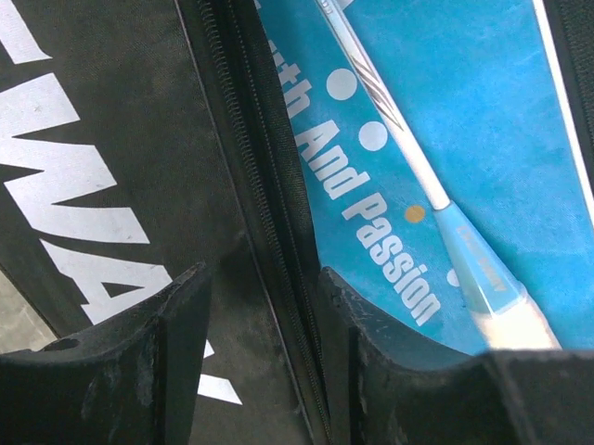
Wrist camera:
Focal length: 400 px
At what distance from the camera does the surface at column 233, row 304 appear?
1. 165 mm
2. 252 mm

1. 165 mm

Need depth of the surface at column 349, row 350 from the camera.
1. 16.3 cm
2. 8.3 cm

2. 8.3 cm

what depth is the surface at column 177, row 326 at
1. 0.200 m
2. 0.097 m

2. 0.097 m

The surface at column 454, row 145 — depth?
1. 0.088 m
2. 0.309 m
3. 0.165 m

3. 0.165 m

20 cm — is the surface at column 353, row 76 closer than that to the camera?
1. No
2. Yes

2. Yes

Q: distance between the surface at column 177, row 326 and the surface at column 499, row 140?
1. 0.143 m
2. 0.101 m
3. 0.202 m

1. 0.143 m

